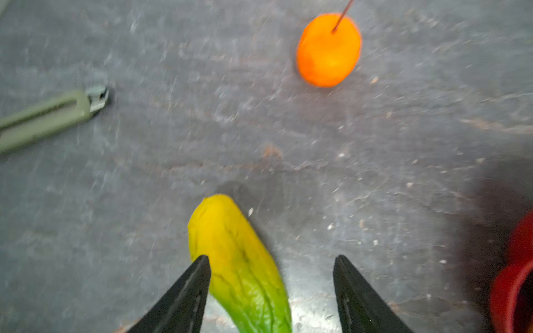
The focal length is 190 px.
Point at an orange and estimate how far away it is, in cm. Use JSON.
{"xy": [328, 51], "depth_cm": 16.7}
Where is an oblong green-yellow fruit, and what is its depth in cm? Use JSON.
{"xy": [247, 287], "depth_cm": 13.0}
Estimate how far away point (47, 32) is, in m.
0.192
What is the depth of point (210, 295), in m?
0.168
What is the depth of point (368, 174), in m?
0.195
